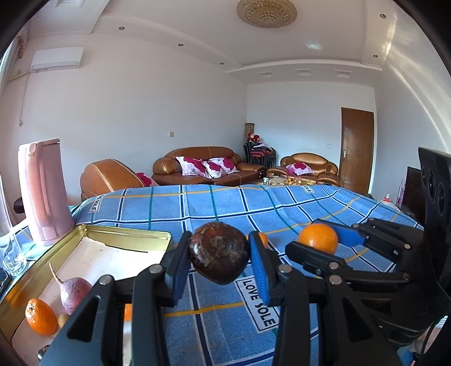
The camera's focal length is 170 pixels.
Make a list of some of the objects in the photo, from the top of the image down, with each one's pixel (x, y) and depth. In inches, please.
brown wooden door: [357, 134]; 117.0 in
white pink floral pillow: [225, 163]; 123.2 in
white pink floral pillow: [190, 166]; 98.1 in
white pink floral pillow: [298, 168]; 126.5 in
brown leather sofa: [167, 170]; 97.7 in
brown leather sofa: [326, 171]; 125.3 in
white pink floral pillow: [215, 171]; 106.9 in
brown leather sofa: [104, 176]; 42.4 in

